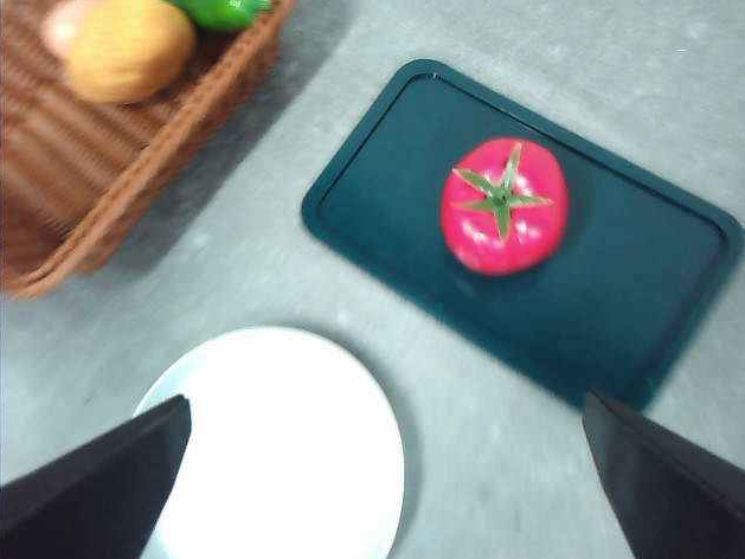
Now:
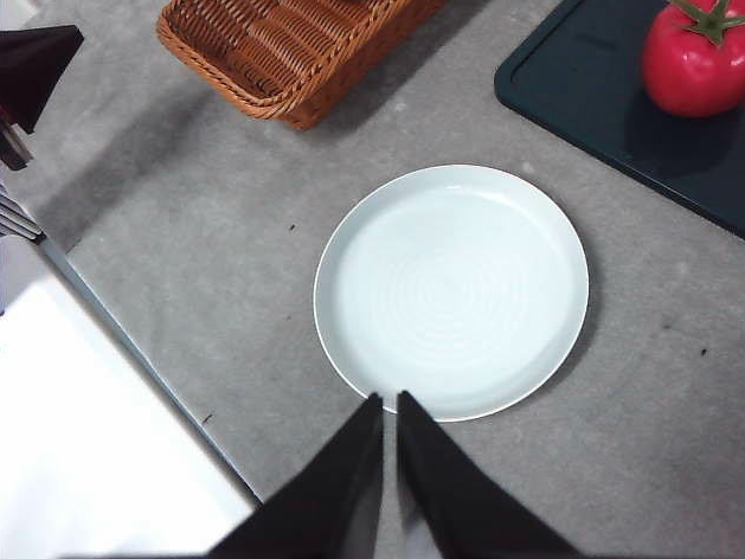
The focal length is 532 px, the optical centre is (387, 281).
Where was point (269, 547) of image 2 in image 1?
on the gripper
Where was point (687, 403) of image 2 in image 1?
out of view
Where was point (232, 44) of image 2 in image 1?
out of view
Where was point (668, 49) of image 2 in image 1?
[460, 223]
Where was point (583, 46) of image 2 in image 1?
[391, 168]
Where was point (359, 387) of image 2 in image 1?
out of view
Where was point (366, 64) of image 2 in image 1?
[153, 192]
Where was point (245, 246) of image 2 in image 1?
[36, 427]
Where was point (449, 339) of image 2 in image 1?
[272, 532]
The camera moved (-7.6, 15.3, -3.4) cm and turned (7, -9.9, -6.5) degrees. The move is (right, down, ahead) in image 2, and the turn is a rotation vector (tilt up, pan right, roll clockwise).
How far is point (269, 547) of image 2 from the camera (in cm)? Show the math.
Match in image 1: it moves with the camera, so can't triangulate
Estimated depth ≈ 6.7 cm
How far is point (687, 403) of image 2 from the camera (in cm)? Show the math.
Match in image 1: out of view, so can't triangulate
Estimated depth ≈ 31.2 cm
